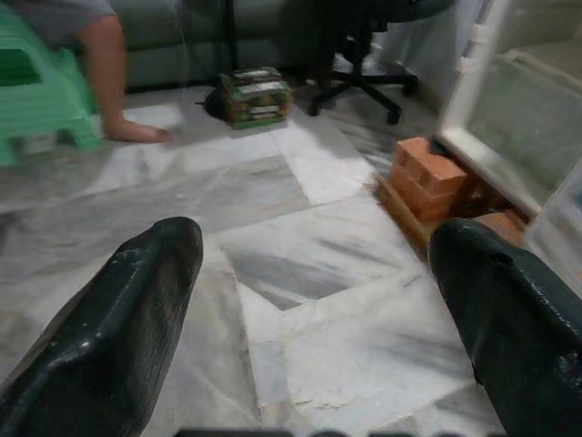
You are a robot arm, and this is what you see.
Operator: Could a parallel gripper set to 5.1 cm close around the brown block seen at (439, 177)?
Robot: No.
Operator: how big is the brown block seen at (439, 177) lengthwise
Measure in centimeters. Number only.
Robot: 20.9
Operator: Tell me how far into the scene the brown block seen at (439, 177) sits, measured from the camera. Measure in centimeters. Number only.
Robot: 96.4
